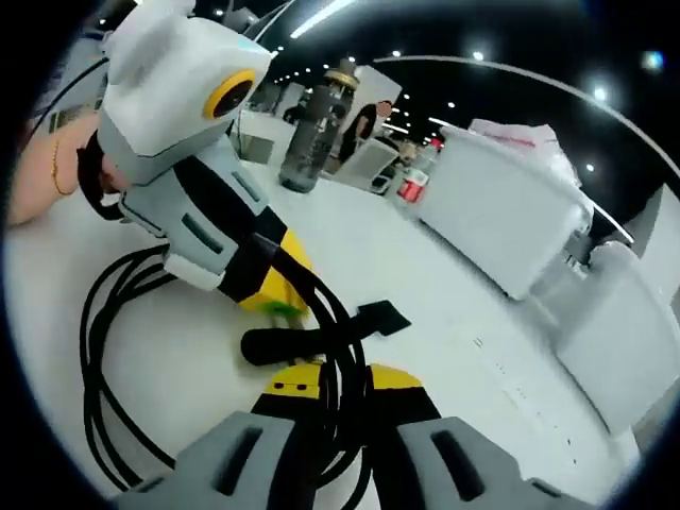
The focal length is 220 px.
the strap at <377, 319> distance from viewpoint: 18.0 centimetres.
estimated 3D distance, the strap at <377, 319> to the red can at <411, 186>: 48.7 centimetres.
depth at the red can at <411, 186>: 57.9 centimetres.
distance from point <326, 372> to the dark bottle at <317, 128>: 35.1 centimetres.
